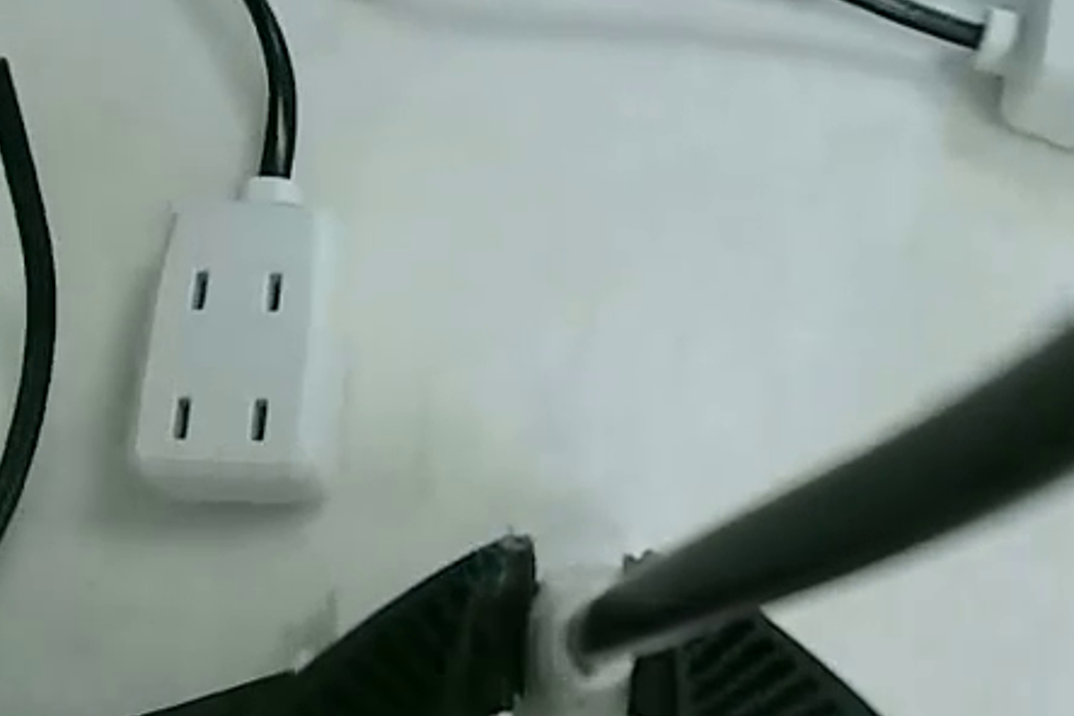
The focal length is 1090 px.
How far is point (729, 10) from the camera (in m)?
0.213
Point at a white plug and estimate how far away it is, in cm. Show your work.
Position in the image: (243, 376)
Opposite edges: (226, 500), (271, 179)
Apparent size = sqrt((271 - 226)**2 + (500 - 179)**2) = 324 px
Real size ~ 5.4 cm
Depth = focal length * real size / apparent size = 1090 * 5.4 / 324 = 18.2 cm
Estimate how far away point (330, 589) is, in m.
0.182
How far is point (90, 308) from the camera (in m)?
0.194
